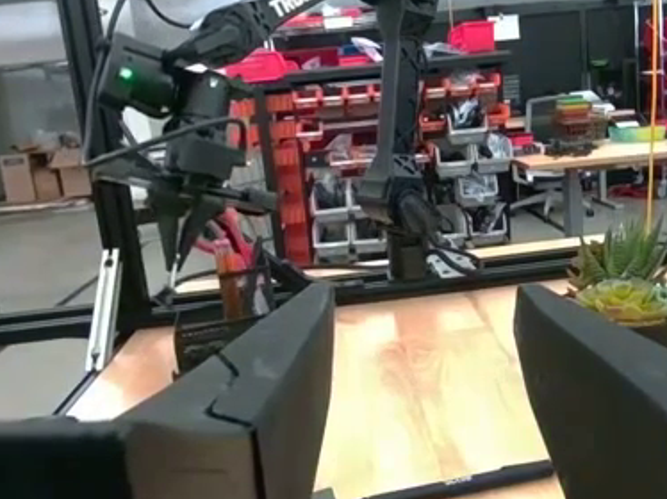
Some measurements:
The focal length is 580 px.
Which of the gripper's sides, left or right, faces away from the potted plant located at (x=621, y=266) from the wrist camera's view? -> Left.
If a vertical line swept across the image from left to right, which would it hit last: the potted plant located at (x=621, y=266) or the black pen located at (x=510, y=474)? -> The potted plant.
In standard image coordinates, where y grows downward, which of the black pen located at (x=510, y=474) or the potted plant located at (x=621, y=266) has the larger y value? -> The black pen.
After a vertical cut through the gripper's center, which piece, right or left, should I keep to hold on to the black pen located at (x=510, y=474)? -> Right.
